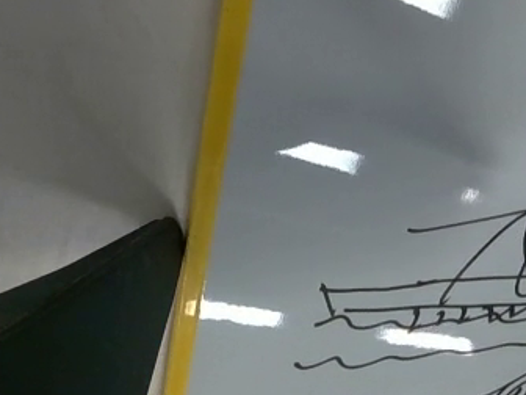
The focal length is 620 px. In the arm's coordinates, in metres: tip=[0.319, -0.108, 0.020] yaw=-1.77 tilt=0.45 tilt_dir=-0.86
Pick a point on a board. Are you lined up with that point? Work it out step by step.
Board: at (454, 58)
Spot straight below the gripper: (335, 200)
Gap right in the picture ≈ 0.031 m
Gap up in the picture ≈ 0.036 m
Picture right, in the arm's axes = (cos(yaw), sin(yaw)) = (cos(-1.77), sin(-1.77)) = (-0.198, -0.980)
Picture up, in the arm's axes = (-sin(yaw), cos(yaw)) = (0.980, -0.198)
Move = gap right × picture right + gap up × picture up = 0.031 × (-0.198, -0.980) + 0.036 × (0.980, -0.198) = (0.029, -0.038) m
New position = tip + move = (0.319, -0.108) + (0.029, -0.038) = (0.348, -0.146) m
Length of the move = √(0.029² + (-0.038)²) = 0.048 m
Lined up (within 0.02 m)? 0.048 ≥ 0.02, so no
